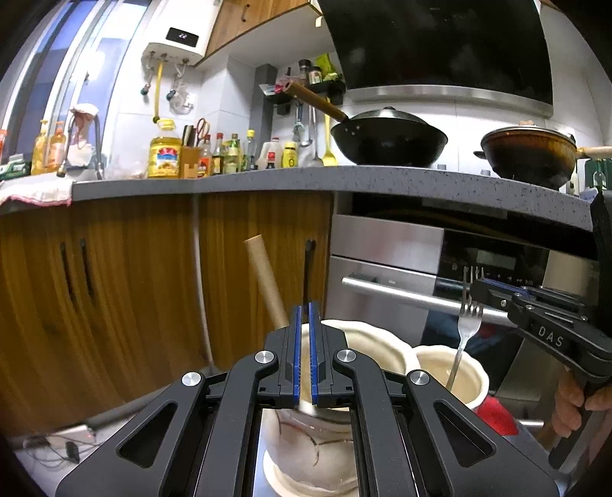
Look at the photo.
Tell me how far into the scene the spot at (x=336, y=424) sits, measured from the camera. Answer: Approx. 8 centimetres.
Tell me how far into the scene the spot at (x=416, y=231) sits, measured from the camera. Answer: Approx. 34 centimetres.
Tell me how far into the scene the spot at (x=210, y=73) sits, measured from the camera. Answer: Approx. 97 centimetres.
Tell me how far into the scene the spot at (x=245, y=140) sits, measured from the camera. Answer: Approx. 106 centimetres.
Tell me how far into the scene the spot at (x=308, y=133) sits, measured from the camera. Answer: Approx. 101 centimetres.
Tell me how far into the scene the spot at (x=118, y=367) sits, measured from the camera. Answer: Approx. 49 centimetres.
